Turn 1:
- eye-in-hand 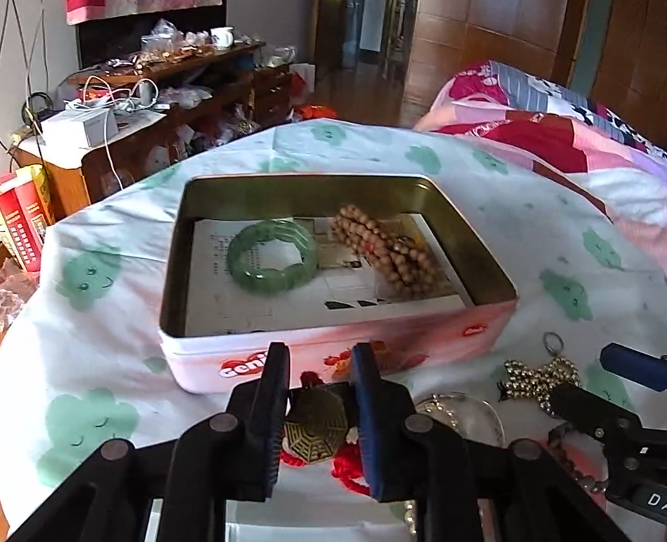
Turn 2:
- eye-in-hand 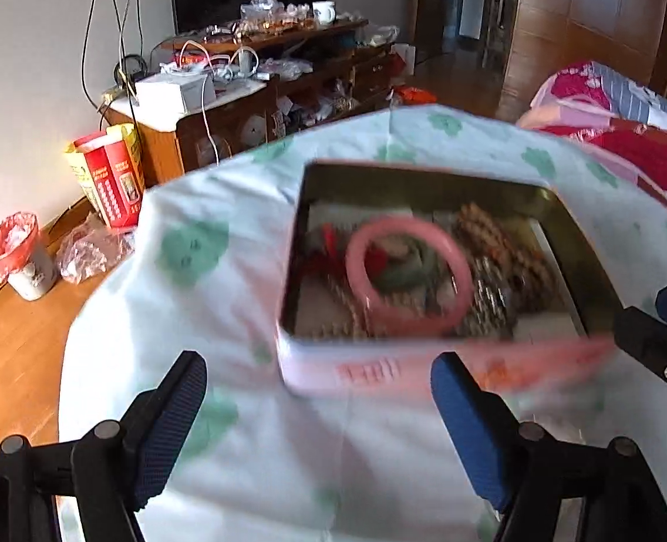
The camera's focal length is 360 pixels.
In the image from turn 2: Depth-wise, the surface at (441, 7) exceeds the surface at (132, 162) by 181 cm.
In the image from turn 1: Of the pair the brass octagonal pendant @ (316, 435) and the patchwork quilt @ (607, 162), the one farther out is the patchwork quilt.
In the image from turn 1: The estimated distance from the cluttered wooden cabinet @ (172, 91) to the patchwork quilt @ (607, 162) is 141 cm.
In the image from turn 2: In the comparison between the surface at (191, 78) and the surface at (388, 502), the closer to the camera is the surface at (388, 502).
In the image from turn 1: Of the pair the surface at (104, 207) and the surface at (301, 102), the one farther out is the surface at (301, 102).
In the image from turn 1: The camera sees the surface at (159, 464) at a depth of 7 cm.
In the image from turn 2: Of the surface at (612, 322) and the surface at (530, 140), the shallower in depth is the surface at (612, 322).
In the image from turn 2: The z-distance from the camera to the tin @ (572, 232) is 22 cm.
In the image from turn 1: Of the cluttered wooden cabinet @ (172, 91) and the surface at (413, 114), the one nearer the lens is the cluttered wooden cabinet @ (172, 91).
